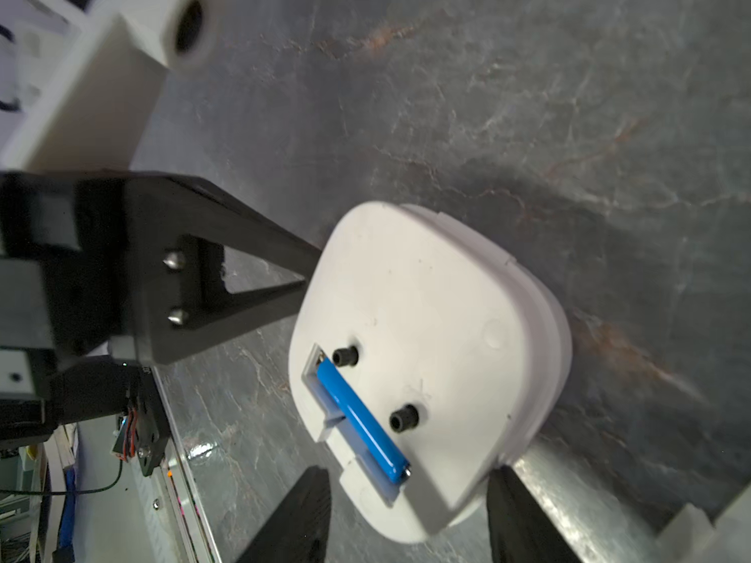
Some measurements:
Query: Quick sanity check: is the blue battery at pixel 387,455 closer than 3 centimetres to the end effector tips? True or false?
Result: true
